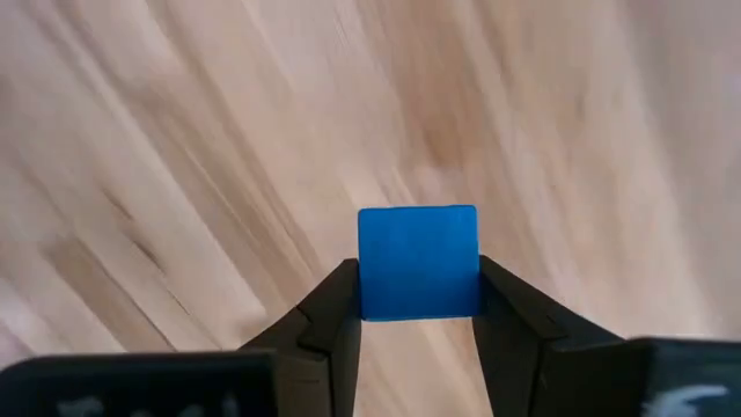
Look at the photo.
What would you say the width of the blue block is, in mm? Answer in a sentence. It measures about 28mm.
How far back from the lens is the blue block, in mm? Tell me briefly. 89mm, roughly.
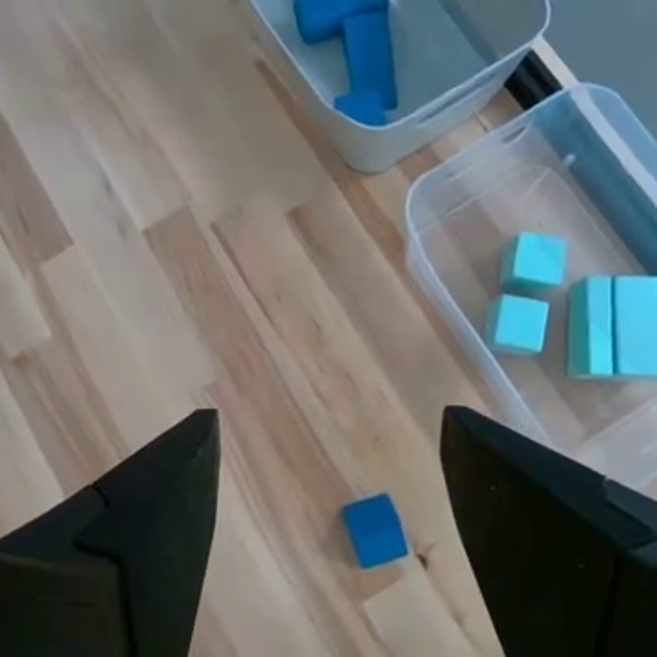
What would you say the width of the small blue cube at (535, 256) is, in mm? Answer in a sentence. It measures about 36mm.
How far back from the lens is the blue block at (369, 513), in mm? Tell me briefly. 371mm, roughly.
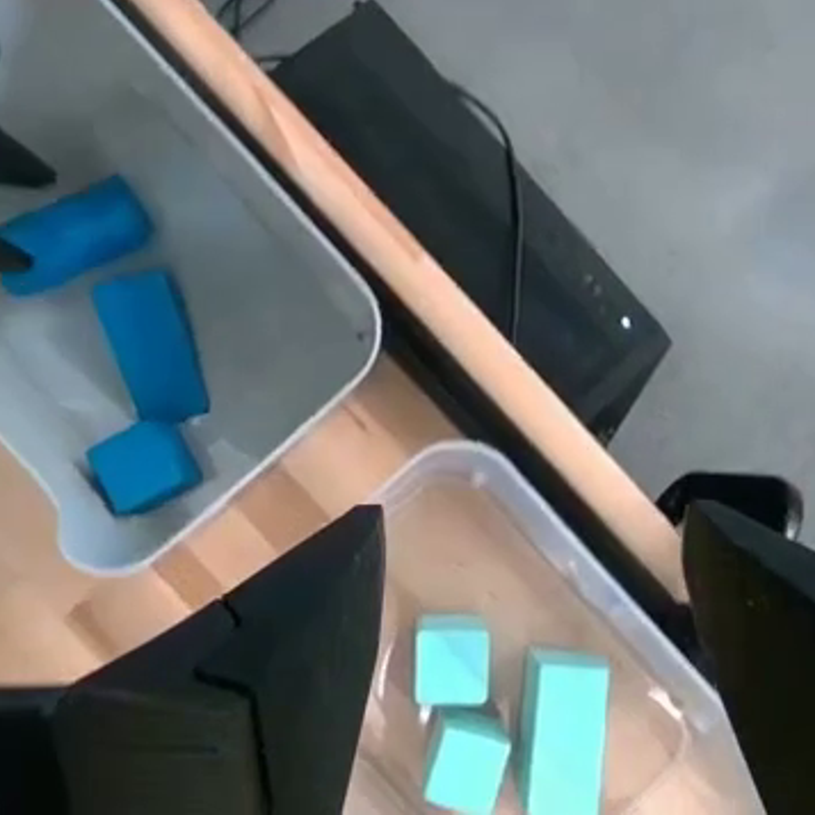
What would you say the width of the light teal block at (450, 640) is, in mm? Answer in a sentence. It measures about 29mm.
How far back from the lens is the blue cube at (142, 462), in mm? Tell me briefly. 299mm, roughly.
